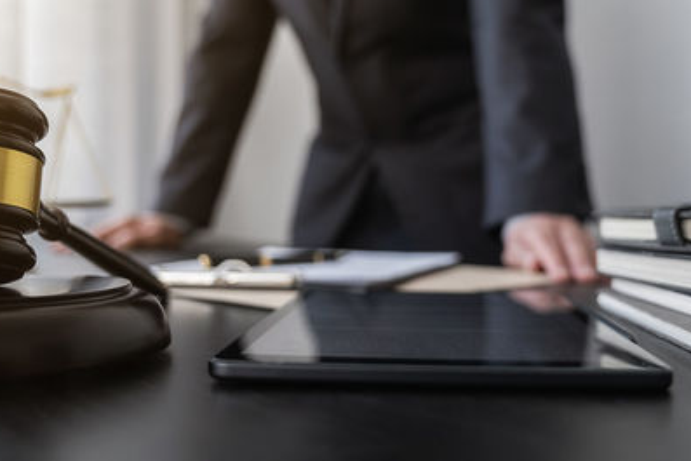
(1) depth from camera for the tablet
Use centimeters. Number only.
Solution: 46
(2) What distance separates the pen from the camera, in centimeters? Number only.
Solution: 90
